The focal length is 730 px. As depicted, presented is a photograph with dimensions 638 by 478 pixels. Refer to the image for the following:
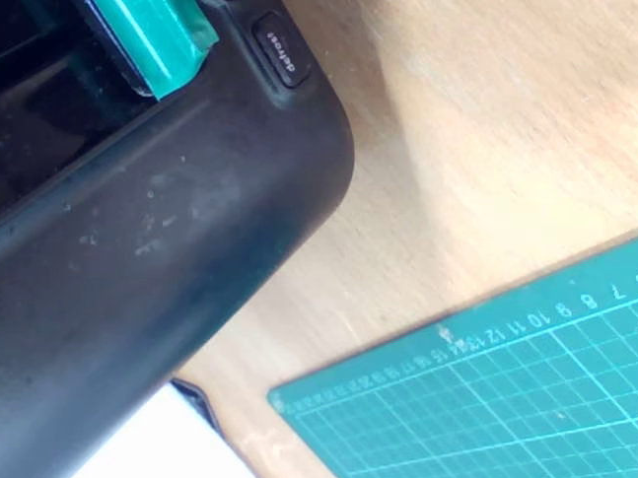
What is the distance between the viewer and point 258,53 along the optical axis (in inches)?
10.02

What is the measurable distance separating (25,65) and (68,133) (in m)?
0.02

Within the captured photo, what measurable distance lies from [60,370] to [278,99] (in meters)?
0.12

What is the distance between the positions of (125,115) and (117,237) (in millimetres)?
37

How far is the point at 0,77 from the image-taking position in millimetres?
189

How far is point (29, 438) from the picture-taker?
184 millimetres

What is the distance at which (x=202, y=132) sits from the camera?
230 millimetres

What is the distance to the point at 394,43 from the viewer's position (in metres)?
0.29

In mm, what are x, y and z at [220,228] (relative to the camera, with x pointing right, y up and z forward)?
(-31, 3, 232)

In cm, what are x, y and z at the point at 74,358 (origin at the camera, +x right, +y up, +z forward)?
(-6.6, -3.2, 19.3)

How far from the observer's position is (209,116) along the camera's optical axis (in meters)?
0.23

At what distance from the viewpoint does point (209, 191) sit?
230 mm

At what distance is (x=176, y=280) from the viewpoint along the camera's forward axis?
0.22 m

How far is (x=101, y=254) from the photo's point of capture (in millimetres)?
199

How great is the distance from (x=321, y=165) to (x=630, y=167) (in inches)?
4.14

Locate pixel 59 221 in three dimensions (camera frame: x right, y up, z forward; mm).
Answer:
(-69, 5, 190)

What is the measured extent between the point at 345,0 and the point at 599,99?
102mm

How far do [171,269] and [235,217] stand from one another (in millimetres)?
31
